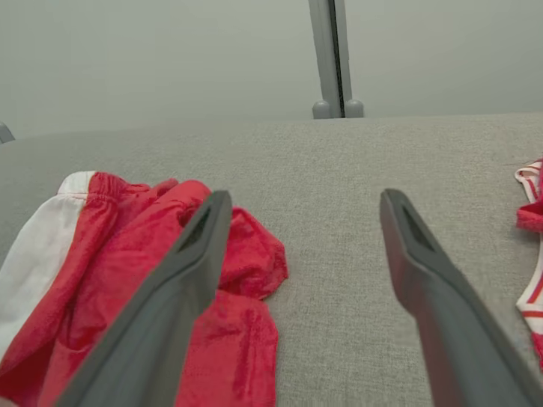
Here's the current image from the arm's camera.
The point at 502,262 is 0.0 centimeters above the table.
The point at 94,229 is 9.0 centimeters above the table.
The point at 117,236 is 7.9 centimeters above the table.
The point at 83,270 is 7.6 centimeters above the table.
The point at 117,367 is 15.4 centimeters above the table.
